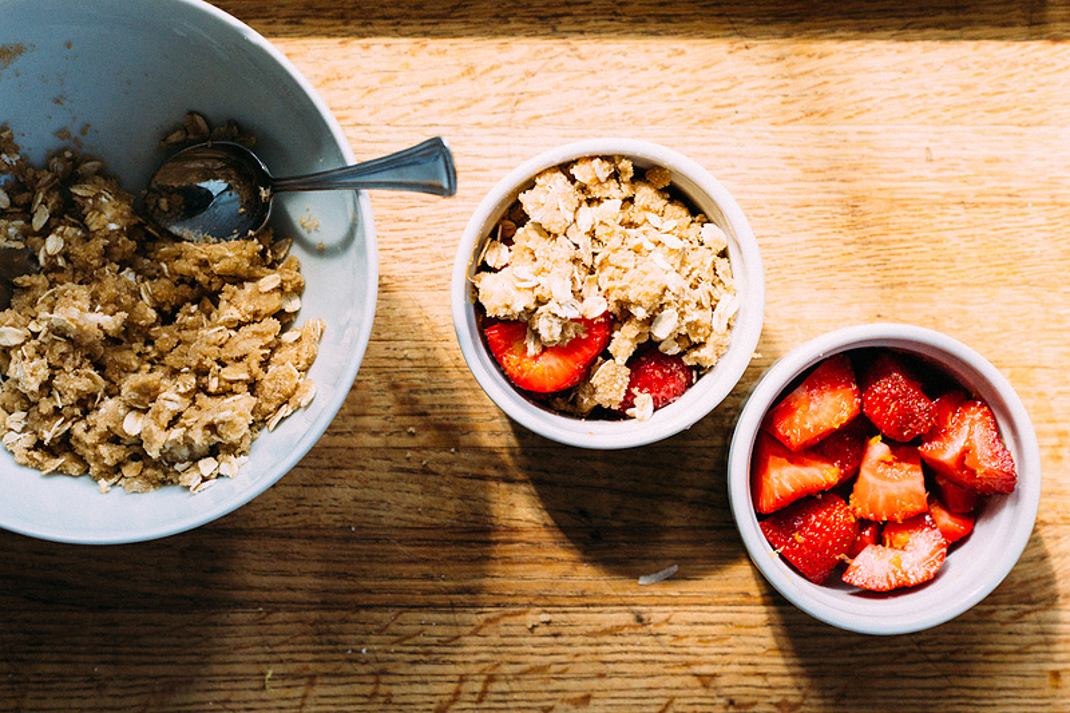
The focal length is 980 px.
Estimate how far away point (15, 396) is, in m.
0.29
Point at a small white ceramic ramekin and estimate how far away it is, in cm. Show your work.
Position in the image: (702, 388)
Endpoints: (472, 369), (753, 236)
Size in pixels = sqrt((753 - 472)^2 + (369 - 236)^2) = 311 px
Actual size ≈ 9.0 cm
Depth = focal length * actual size / size in pixels = 980 * 9.0 / 311 = 28.4 cm
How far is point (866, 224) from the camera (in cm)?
33.6
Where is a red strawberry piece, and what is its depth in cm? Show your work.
Position in the image: (550, 357)
Endpoints: (494, 356), (601, 352)
Size in pixels = sqrt((601 - 494)^2 + (356 - 352)^2) = 107 px
Actual size ≈ 3.1 cm
Depth = focal length * actual size / size in pixels = 980 * 3.1 / 107 = 28.4 cm
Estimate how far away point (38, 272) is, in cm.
29.4
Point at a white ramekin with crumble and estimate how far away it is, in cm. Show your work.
Position in the image: (609, 294)
Endpoints: (462, 351), (753, 238)
Size in pixels = sqrt((753 - 462)^2 + (351 - 238)^2) = 312 px
Actual size ≈ 9.1 cm
Depth = focal length * actual size / size in pixels = 980 * 9.1 / 312 = 28.6 cm
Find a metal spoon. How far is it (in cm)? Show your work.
Position in the image: (250, 189)
Endpoints: (146, 199), (454, 167)
Size in pixels = sqrt((454 - 146)^2 + (199 - 167)^2) = 310 px
Actual size ≈ 9.2 cm
Depth = focal length * actual size / size in pixels = 980 * 9.2 / 310 = 29.1 cm
